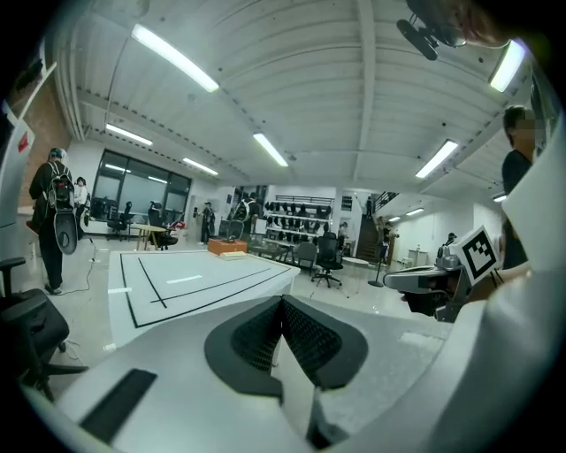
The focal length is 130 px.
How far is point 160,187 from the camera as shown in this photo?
3711 mm

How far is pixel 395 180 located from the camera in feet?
9.867

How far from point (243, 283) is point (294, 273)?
1.038ft

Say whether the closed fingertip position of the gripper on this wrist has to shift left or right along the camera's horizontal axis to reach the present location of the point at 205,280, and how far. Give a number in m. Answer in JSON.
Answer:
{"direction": "left", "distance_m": 0.286}

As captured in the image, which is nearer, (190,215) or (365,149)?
(365,149)

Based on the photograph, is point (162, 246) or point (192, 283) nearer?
point (192, 283)

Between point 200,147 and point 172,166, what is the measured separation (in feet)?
6.181

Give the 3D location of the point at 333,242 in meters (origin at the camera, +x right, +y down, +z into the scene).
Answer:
(1.240, 0.366, 3.053)

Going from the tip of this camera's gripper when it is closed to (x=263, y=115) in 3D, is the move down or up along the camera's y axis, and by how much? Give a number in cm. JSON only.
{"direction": "up", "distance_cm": 200.9}

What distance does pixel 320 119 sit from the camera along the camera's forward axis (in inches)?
70.93

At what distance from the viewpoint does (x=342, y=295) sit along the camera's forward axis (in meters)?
2.190

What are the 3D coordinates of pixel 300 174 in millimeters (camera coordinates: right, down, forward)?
(607, -1759, 4228)

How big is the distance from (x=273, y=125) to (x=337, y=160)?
5.749ft

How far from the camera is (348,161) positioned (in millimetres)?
2887

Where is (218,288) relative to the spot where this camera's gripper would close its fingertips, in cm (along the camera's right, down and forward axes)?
(-21.9, 15.2, 29.0)

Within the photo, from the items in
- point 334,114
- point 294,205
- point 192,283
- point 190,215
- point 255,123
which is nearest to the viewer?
point 192,283

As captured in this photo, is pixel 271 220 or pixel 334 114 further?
pixel 271 220

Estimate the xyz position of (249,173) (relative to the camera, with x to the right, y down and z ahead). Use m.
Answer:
(-1.216, -2.040, 4.773)

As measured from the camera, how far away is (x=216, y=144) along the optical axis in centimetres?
293.0

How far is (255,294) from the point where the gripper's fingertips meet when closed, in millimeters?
370

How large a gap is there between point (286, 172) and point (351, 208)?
2894mm

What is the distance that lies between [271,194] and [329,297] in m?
4.296

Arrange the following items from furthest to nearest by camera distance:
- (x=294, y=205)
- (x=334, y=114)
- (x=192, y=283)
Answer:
(x=294, y=205) > (x=334, y=114) > (x=192, y=283)

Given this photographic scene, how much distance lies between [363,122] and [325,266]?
2659 millimetres

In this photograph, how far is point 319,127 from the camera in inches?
79.35

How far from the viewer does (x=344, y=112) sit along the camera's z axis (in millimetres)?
1545

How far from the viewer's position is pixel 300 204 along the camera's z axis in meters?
3.722
